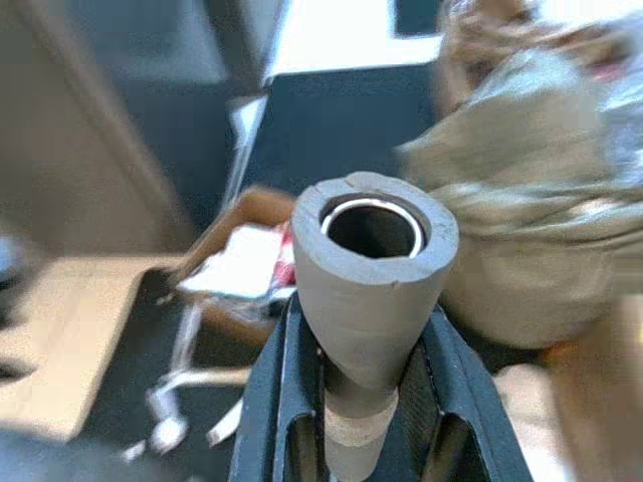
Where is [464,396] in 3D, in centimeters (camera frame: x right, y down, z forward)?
(2.5, 2.8, 7.0)

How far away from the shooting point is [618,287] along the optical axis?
0.63 meters

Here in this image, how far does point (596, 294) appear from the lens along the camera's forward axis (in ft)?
2.11

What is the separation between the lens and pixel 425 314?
7.0 cm

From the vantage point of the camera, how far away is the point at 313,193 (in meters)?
0.07

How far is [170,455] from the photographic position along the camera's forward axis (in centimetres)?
84.5

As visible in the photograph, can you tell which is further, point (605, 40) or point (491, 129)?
point (605, 40)

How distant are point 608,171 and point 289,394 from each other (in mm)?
757

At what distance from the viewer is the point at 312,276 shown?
0.215ft

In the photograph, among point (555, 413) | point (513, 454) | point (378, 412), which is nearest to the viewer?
point (513, 454)

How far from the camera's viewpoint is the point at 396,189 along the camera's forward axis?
76mm

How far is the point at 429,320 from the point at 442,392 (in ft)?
0.05

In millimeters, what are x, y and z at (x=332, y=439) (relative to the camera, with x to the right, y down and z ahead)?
(3, 55, 109)

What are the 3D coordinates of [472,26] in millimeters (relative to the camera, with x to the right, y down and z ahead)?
(368, -520, 967)

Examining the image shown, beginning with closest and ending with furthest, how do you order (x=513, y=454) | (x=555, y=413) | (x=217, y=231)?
(x=513, y=454)
(x=555, y=413)
(x=217, y=231)

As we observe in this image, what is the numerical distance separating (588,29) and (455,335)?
96.1 cm

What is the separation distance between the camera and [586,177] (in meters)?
0.65

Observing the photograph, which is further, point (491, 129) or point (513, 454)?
point (491, 129)

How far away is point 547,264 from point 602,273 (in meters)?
0.08

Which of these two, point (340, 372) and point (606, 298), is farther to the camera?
point (606, 298)

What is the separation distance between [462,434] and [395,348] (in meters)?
0.02

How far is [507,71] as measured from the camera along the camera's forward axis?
2.351ft

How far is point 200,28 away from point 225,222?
0.57m
